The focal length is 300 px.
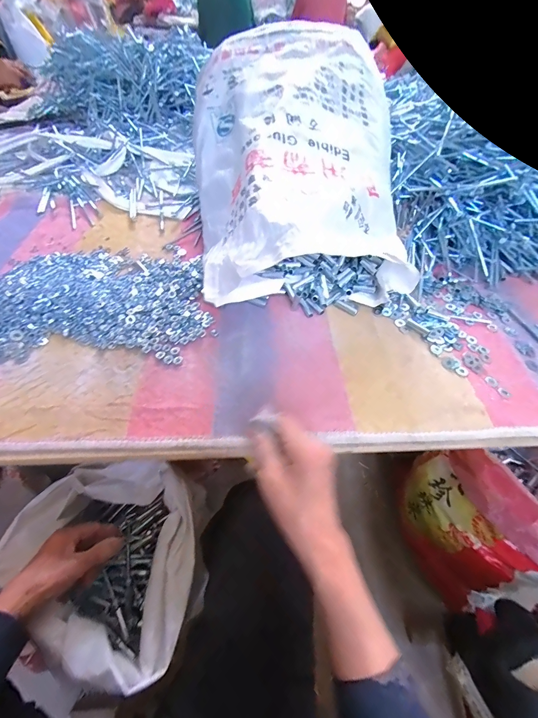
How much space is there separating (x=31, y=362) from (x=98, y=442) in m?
0.18

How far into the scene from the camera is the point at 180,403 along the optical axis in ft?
1.40

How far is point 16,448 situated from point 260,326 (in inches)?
14.70

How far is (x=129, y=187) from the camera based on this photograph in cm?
80.7

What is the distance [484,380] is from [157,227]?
2.384 ft

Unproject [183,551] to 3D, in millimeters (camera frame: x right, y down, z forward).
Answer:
(-120, 271, 428)

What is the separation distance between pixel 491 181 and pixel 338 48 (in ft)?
1.53

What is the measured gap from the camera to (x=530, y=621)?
45.0 centimetres

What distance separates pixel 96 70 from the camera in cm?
108.7

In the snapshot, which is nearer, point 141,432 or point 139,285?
point 141,432

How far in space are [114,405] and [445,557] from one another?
0.78 m

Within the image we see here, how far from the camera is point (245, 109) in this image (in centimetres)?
62.5

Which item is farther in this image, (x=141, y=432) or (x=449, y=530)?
(x=449, y=530)

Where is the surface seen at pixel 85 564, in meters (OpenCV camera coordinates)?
(-0.230, 0.256, 0.381)

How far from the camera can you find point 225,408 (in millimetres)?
428

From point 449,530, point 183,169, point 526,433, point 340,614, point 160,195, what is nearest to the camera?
point 340,614

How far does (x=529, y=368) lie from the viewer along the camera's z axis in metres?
0.51

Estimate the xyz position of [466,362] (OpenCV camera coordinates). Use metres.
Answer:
(0.327, 0.006, 0.504)

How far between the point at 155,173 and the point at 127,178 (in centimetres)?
8.0

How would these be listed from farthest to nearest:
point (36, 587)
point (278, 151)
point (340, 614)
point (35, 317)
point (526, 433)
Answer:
point (278, 151) > point (35, 317) > point (526, 433) > point (36, 587) > point (340, 614)

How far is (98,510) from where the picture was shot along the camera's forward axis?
22.66 inches

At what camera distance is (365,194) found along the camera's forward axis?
0.55 m

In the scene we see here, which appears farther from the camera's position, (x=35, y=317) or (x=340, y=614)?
(x=35, y=317)
